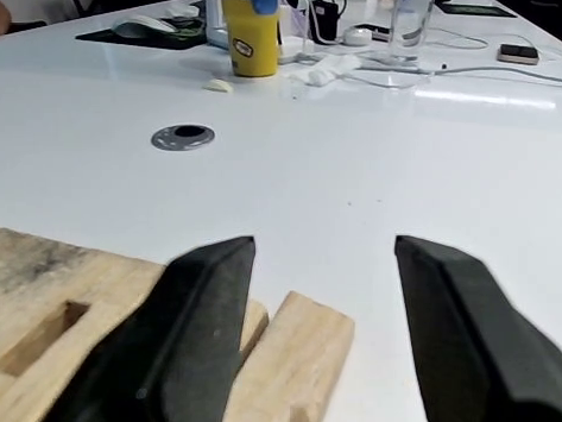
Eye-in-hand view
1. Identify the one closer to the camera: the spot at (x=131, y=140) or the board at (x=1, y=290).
The board at (x=1, y=290).
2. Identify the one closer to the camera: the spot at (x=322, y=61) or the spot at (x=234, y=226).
The spot at (x=234, y=226).
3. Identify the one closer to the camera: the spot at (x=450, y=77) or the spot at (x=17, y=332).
The spot at (x=17, y=332).
